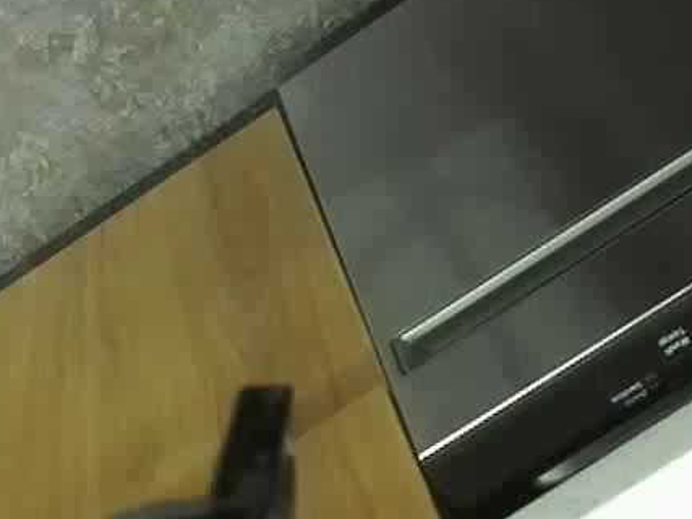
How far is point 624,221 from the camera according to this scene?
643mm

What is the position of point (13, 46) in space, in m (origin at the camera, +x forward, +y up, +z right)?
(1.227, 0.218, -0.338)

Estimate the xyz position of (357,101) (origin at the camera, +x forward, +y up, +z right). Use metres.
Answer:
(1.017, 0.135, 0.010)

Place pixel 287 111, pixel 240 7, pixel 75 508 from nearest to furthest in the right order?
pixel 75 508
pixel 287 111
pixel 240 7

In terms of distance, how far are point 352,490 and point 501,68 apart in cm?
39.5

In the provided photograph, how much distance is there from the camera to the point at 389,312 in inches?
27.88

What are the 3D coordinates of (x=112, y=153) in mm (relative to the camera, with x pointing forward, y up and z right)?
(1291, 114, -251)

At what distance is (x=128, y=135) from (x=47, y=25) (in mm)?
141

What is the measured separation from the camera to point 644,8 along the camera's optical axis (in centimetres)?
84.1

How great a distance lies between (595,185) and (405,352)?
149mm

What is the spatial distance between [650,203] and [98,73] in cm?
76.0

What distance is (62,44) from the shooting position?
1.234 metres

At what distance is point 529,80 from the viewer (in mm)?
856

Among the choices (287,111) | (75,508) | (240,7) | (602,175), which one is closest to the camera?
(602,175)

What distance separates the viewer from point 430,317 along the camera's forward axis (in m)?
0.675

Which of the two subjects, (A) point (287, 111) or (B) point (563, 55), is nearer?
(B) point (563, 55)

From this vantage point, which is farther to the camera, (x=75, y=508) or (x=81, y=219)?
(x=81, y=219)

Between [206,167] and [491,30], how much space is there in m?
0.325

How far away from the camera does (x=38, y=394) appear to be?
3.176 feet

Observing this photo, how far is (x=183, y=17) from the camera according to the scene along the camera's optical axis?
1245 millimetres

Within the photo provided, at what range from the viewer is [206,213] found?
1.056 m

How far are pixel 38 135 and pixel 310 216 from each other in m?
0.460
